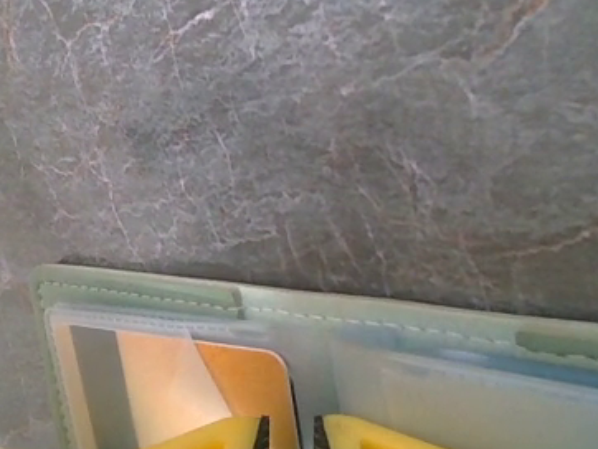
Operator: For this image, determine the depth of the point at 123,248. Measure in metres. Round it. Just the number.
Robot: 0.12
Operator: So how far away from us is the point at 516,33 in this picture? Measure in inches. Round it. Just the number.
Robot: 3
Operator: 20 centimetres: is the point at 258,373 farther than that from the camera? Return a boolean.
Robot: False
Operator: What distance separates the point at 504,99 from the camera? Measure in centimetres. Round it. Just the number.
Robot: 7
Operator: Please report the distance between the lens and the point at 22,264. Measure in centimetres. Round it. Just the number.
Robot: 14
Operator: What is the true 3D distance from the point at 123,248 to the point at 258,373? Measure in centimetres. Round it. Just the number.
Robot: 4
